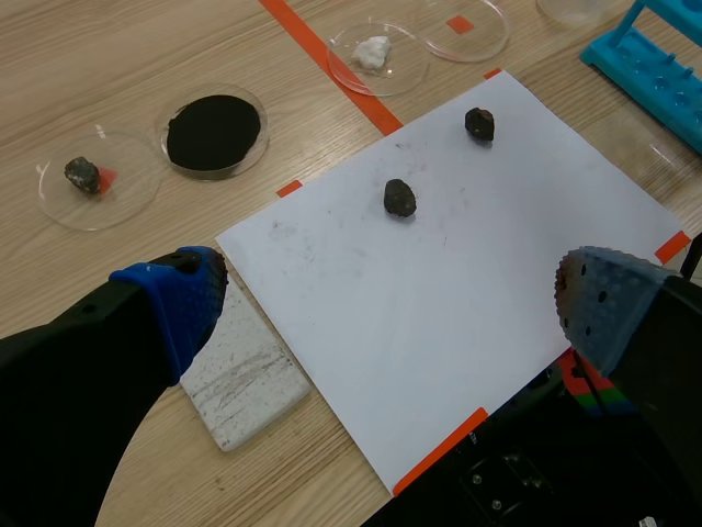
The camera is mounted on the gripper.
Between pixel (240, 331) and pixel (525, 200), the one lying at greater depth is pixel (525, 200).
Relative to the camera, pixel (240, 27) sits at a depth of 403 mm.
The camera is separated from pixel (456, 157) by 353 mm.
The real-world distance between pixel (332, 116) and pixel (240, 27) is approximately 138 mm.
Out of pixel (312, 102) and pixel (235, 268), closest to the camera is pixel (235, 268).
